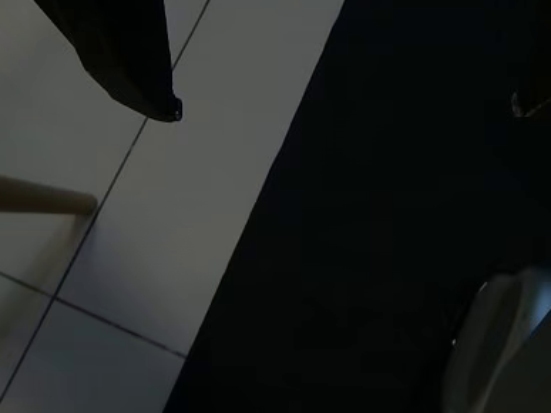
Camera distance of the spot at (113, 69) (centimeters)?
about 9.1 cm
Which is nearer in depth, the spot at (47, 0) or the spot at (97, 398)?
the spot at (47, 0)
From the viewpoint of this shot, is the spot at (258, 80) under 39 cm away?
no
